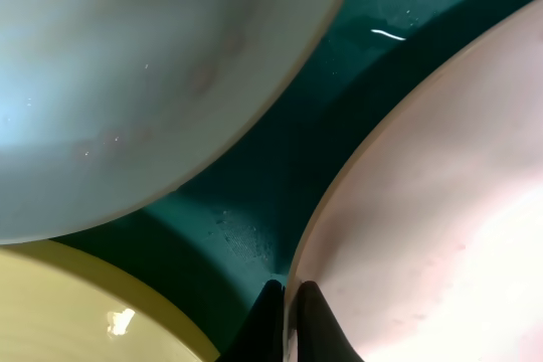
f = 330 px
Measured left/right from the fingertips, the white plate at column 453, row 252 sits 50mm right.
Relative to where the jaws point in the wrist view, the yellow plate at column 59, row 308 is 9mm down.
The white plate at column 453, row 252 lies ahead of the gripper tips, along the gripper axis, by 8mm.
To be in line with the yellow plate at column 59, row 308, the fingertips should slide 72mm left.
